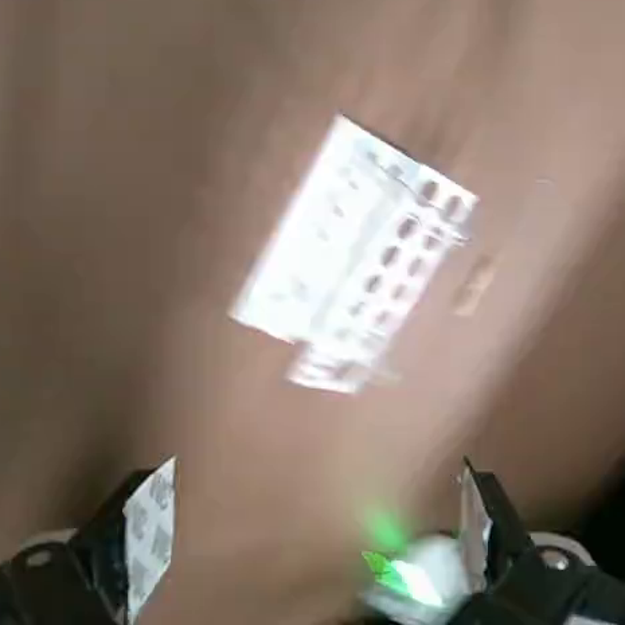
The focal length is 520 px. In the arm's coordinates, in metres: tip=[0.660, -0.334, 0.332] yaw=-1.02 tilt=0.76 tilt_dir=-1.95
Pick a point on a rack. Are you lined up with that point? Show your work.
Rack: pixel (350, 268)
Where the gripper would land if it went straight down: (115, 119)
Gap right in the picture ~ 0.195 m
Gap up in the picture ~ -0.202 m
Picture right, in the arm's axes = (cos(yaw), sin(yaw)) = (cos(-1.02), sin(-1.02)) = (0.523, -0.852)
Picture up, in the arm's axes = (-sin(yaw), cos(yaw)) = (0.852, 0.523)
Move = gap right * picture right + gap up * picture up = 0.195 * (0.523, -0.852) + (-0.202) * (0.852, 0.523) = (-0.070, -0.272) m
New position = tip + move = (0.660, -0.334) + (-0.070, -0.272) = (0.590, -0.606) m
Length of the move = sqrt((-0.070)**2 + (-0.272)**2) = 0.281 m
Lined up (within 0.02 m)? 0.281 >= 0.02, so no
